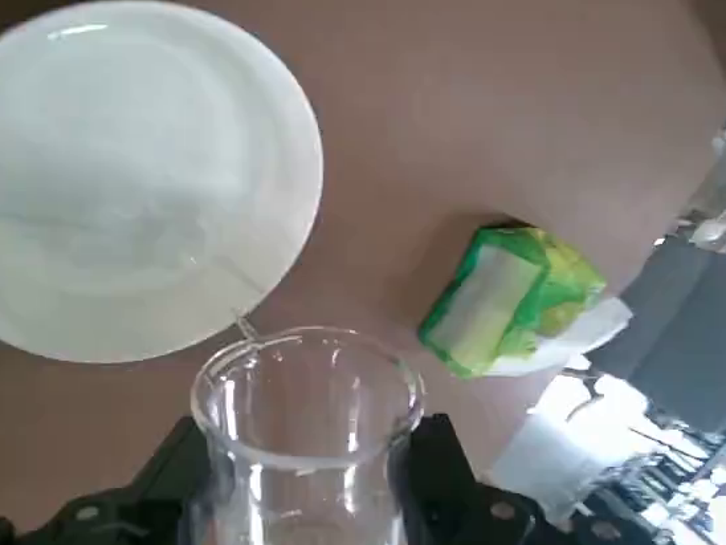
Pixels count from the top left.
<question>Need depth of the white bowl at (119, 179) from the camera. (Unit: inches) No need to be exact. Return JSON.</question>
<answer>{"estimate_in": 7}</answer>
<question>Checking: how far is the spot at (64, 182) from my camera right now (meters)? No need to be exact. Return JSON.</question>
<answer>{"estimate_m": 0.17}</answer>
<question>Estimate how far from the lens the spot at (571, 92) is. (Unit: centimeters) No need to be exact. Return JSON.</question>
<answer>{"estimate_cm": 33}</answer>
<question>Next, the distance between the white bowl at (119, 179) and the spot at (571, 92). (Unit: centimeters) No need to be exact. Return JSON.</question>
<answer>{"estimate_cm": 28}</answer>
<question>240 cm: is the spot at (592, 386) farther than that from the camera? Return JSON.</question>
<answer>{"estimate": false}</answer>
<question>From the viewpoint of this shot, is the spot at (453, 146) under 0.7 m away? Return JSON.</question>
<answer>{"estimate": true}</answer>
